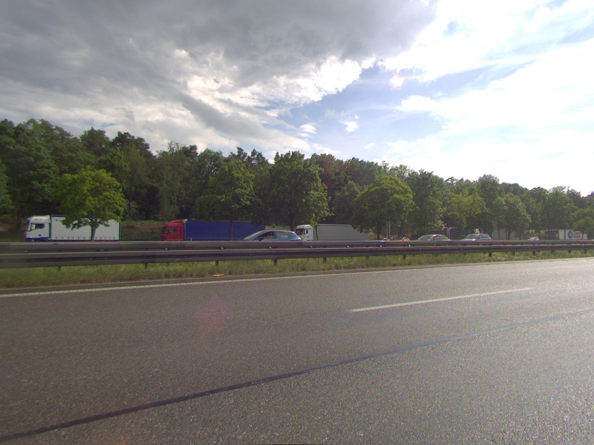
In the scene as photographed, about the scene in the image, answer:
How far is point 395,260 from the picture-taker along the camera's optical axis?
1387cm

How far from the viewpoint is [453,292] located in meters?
8.07

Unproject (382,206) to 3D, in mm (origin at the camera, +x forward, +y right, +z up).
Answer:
(51594, 12019, 2148)

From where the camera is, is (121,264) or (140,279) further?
(121,264)

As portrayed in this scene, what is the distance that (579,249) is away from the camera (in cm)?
2243

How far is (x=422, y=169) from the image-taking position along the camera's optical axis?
60295 millimetres

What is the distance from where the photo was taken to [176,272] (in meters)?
9.75

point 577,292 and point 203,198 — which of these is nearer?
point 577,292

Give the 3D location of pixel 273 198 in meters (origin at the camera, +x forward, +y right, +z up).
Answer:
(43.92, -2.90, 2.79)

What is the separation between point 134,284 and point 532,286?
991 centimetres

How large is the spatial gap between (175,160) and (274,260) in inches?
2719

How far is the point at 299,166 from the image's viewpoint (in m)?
41.5

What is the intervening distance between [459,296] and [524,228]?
7358cm

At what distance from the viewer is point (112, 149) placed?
64.7 meters

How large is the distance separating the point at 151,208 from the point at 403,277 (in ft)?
252

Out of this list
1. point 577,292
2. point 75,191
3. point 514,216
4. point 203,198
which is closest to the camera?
point 577,292

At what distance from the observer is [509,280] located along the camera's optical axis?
33.4 ft

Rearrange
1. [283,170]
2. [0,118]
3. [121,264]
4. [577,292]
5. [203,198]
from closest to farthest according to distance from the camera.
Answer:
[577,292]
[121,264]
[203,198]
[283,170]
[0,118]

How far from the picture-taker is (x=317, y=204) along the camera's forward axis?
4495cm

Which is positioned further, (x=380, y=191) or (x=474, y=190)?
(x=474, y=190)

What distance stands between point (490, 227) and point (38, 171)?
79.7 m

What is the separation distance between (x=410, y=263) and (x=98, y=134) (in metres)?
79.5

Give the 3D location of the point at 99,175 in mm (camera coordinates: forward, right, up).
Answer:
(34737, -18871, 4332)
